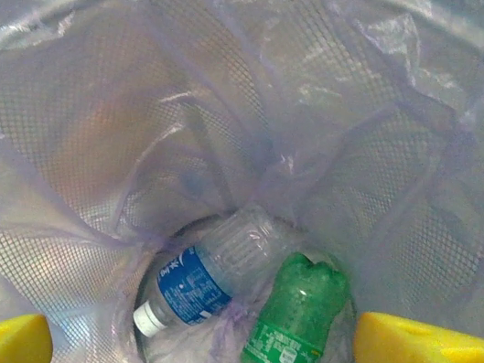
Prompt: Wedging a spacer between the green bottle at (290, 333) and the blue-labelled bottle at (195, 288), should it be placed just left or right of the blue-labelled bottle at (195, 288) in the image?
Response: Right.

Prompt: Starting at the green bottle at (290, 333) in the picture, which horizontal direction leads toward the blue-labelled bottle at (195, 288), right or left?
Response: Left.

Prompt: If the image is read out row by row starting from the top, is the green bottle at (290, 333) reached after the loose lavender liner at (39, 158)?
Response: Yes.

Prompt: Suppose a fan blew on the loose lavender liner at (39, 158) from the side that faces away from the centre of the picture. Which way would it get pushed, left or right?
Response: Right.

